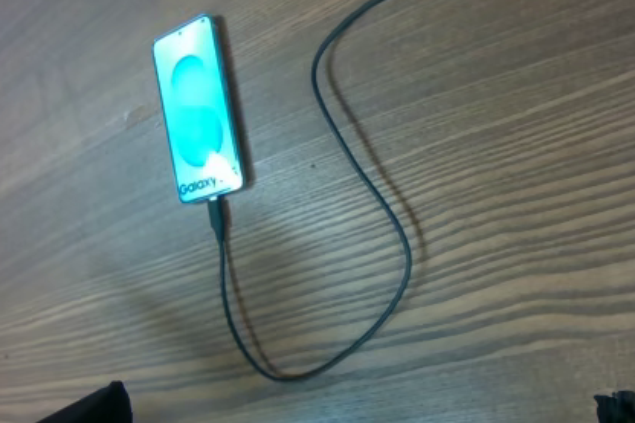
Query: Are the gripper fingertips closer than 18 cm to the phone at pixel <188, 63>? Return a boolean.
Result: false
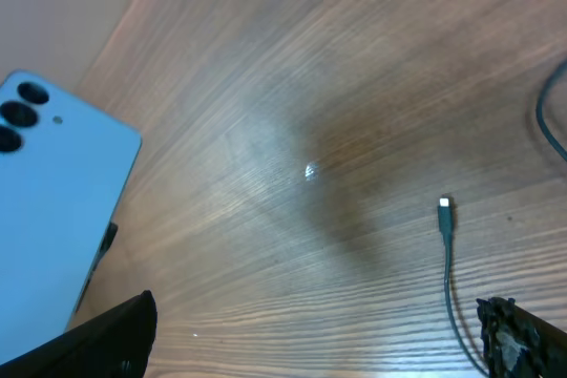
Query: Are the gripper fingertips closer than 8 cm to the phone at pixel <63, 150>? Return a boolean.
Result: false
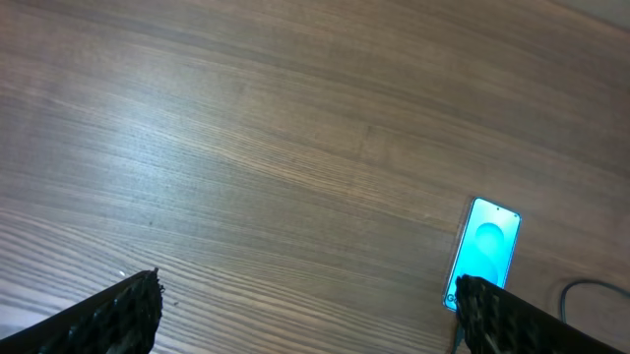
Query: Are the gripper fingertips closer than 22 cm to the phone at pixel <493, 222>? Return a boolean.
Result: false
